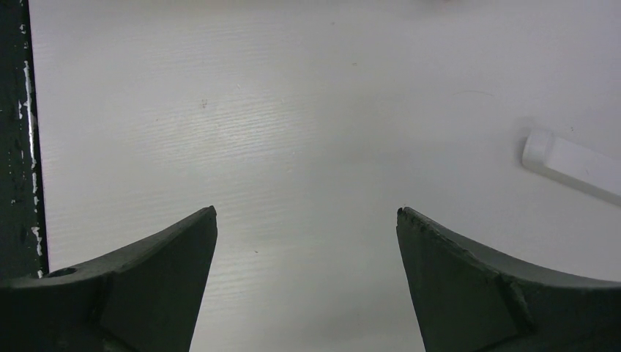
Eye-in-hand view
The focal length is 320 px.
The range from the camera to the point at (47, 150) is 10.6 inches.
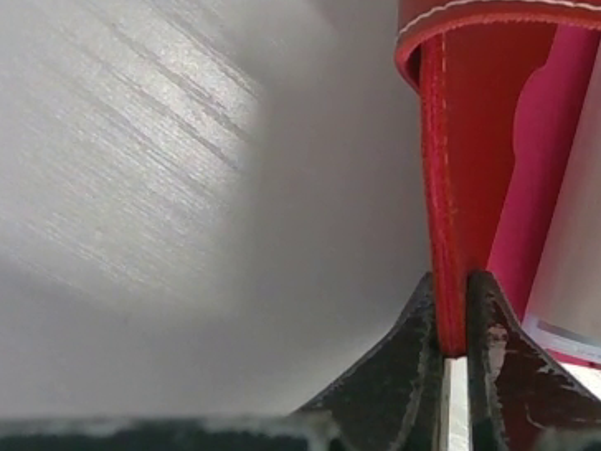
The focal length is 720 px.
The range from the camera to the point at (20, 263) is 4.7 inches.
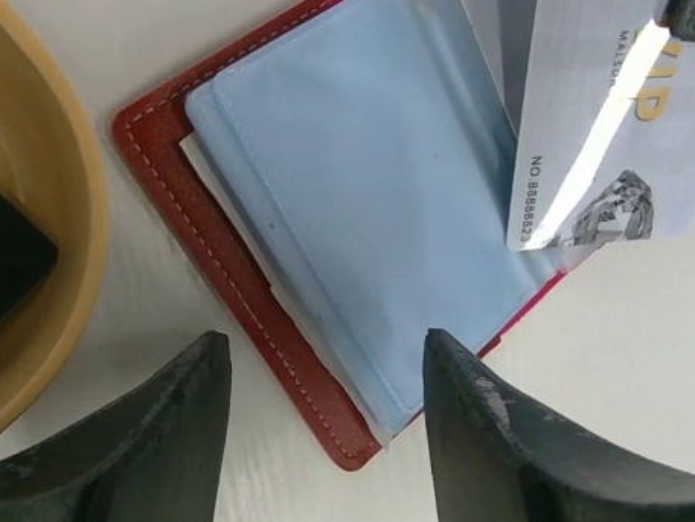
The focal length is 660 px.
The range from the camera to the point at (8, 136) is 4.8 inches.
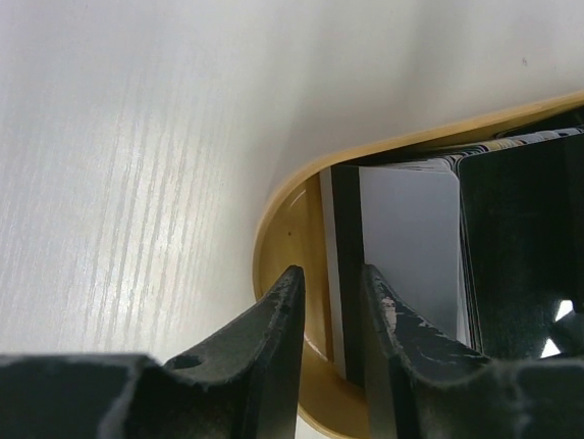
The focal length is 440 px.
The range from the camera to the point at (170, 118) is 6.7 inches.
